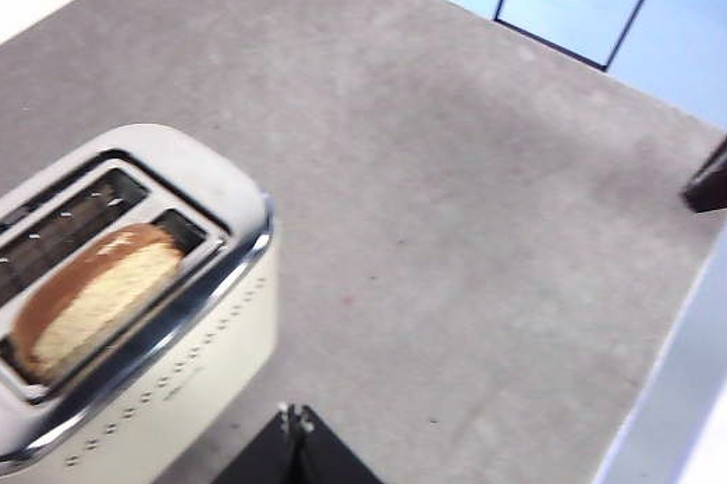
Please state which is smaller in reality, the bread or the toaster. bread
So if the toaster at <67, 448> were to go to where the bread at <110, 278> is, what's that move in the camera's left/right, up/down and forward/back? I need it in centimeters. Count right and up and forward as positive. (2.3, 9.3, 0.1)
